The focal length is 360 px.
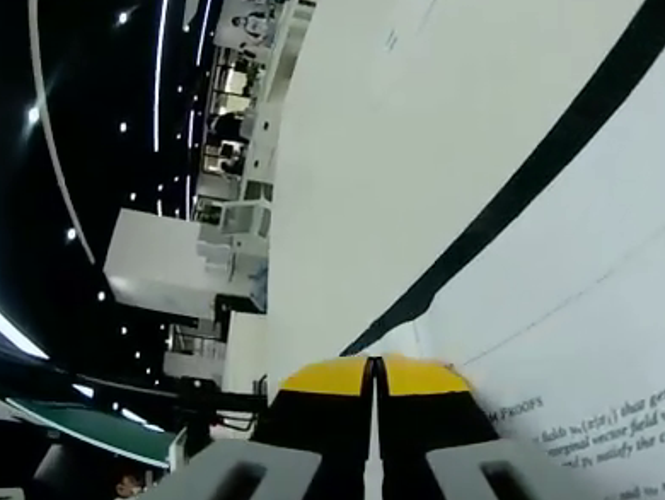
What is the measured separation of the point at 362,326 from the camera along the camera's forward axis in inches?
7.55

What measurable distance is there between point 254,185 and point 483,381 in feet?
10.306

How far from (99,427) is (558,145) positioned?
0.530m

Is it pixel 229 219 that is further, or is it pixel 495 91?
pixel 229 219

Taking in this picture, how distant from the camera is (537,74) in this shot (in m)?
0.082

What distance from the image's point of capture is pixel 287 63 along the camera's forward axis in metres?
2.504

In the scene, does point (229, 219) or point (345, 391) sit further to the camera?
point (229, 219)

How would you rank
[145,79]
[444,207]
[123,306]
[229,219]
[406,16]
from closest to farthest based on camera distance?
[444,207]
[406,16]
[229,219]
[145,79]
[123,306]

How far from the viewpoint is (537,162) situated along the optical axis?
8.1 centimetres

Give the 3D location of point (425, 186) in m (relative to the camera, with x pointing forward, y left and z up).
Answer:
(0.144, -0.038, 0.026)

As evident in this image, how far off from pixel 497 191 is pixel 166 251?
464.4 centimetres

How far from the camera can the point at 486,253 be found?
0.287 ft

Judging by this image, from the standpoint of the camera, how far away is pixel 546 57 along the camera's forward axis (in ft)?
0.257

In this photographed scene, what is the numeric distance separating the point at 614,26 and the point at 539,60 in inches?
1.15

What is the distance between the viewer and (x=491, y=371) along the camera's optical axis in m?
0.081

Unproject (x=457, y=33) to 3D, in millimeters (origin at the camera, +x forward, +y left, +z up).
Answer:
(125, -52, 90)

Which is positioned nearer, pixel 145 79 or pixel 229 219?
pixel 229 219

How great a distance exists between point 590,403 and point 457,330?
4.8 centimetres

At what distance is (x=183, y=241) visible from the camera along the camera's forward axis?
170.34 inches

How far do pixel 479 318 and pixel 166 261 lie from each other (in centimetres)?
456.8

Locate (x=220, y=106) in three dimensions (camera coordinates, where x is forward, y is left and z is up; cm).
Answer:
(502.3, 175.7, 213.2)

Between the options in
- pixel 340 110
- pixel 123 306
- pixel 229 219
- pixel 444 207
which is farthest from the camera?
pixel 123 306

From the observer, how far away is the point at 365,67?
24.2 centimetres
